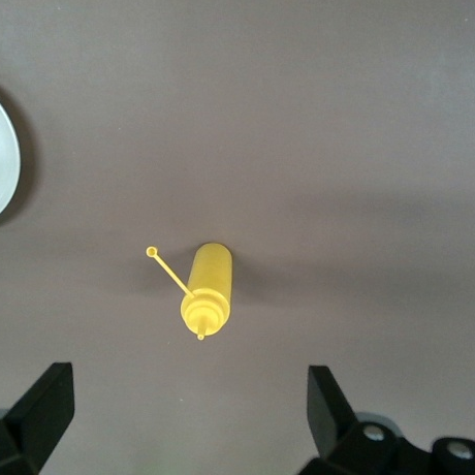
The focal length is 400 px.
Fingertips: closer than 10 cm to the yellow squeeze bottle? True or false? -> False.
